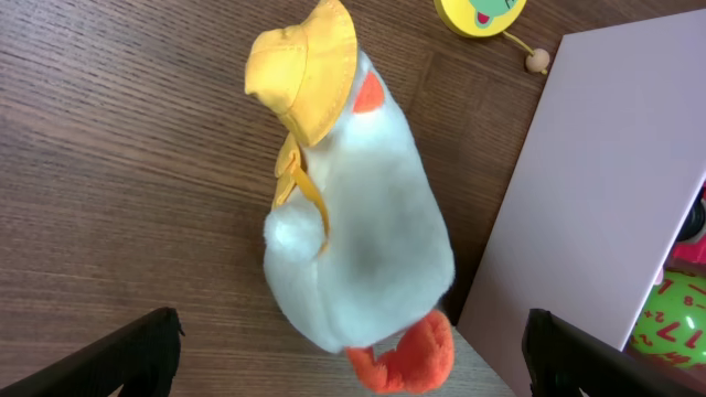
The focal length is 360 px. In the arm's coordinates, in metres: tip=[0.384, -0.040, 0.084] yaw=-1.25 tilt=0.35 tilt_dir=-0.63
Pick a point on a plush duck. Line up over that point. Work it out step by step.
Plush duck: at (359, 255)
Spot straight below the gripper: (327, 277)
Error right in the picture ≈ 0.011 m
Error up in the picture ≈ 0.007 m
Picture right, in the arm's axes = (cos(yaw), sin(yaw)) = (cos(-1.25), sin(-1.25)) = (0.315, -0.949)
Picture up, in the arm's axes = (-sin(yaw), cos(yaw)) = (0.949, 0.315)
Move = error right × picture right + error up × picture up = 0.011 × (0.315, -0.949) + 0.007 × (0.949, 0.315) = (0.010, -0.008) m
Target = tip + move = (0.384, -0.040) + (0.010, -0.008) = (0.394, -0.048) m
Distance to move = √(0.010² + (-0.008)²) = 0.013 m
Lined up before the move (within 0.02 m)? 0.013 < 0.02, so yes
